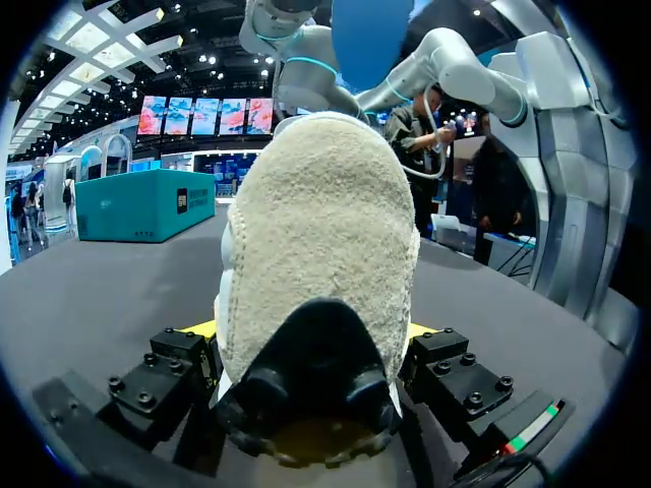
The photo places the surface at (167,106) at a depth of 4.0 metres.
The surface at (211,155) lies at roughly 4.8 metres from the camera.
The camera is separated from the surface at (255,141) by 5.0 metres.
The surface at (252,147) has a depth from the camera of 5.0 metres.
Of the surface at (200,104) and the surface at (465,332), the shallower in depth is the surface at (465,332).
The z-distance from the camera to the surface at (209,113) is 4.5 metres.
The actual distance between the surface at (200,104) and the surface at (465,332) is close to 6.6 metres.
